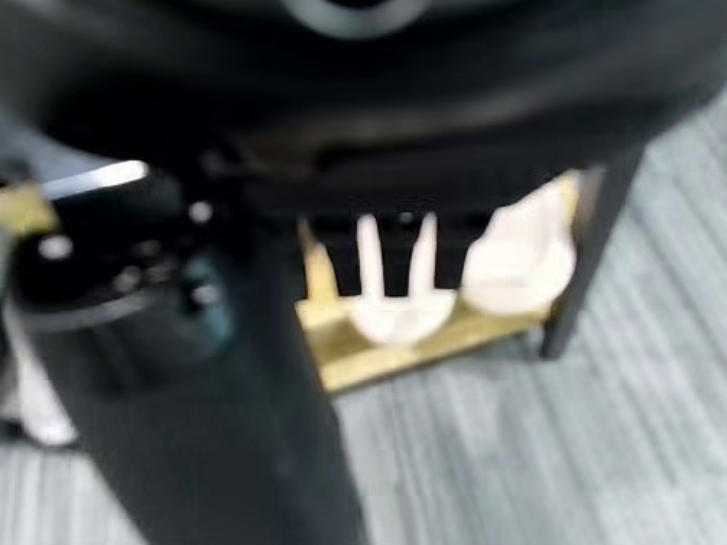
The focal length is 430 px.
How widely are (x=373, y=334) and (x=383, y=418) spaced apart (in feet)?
0.966

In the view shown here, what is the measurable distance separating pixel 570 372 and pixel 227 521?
21.74 inches

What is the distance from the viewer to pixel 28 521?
2.298ft

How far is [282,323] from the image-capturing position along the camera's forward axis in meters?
0.073

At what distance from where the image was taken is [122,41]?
0.046 m

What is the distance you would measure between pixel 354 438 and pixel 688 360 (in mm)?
437

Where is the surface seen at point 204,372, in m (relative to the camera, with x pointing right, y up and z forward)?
(-0.022, -0.014, 0.061)

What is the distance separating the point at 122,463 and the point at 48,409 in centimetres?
43.9

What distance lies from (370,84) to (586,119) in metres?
0.025

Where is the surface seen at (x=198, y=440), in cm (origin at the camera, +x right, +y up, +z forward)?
(-2.4, -2.5, 6.5)

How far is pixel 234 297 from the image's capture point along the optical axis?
6.3cm

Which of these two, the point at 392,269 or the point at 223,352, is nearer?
the point at 223,352

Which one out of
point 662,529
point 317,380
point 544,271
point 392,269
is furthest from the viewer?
point 662,529

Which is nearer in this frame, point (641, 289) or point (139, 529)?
point (139, 529)

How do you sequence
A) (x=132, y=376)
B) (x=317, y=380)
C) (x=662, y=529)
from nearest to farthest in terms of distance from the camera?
(x=132, y=376), (x=317, y=380), (x=662, y=529)

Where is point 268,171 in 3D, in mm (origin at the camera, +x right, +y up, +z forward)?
(-12, 13, 57)

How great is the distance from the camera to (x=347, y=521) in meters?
0.088

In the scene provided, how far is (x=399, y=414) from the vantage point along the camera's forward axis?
1.927ft

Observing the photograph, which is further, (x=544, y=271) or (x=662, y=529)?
(x=662, y=529)

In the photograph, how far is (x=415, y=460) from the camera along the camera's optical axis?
55.5 centimetres

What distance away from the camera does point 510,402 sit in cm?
54.3

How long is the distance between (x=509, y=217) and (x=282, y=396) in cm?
29.8

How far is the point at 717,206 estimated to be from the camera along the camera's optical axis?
0.546 meters
